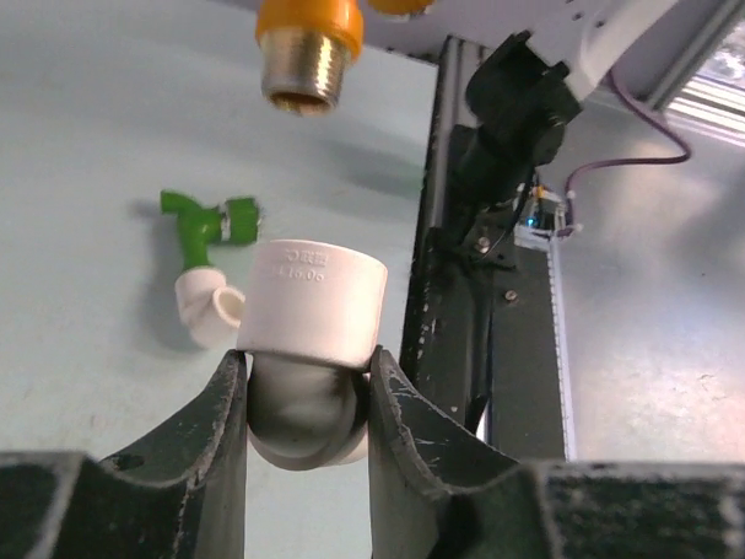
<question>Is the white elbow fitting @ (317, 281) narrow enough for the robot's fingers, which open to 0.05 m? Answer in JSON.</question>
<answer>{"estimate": true}</answer>
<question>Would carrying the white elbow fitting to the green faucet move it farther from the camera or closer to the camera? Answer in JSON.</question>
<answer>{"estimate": "farther"}</answer>
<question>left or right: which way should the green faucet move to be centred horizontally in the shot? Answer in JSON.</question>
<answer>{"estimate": "right"}</answer>
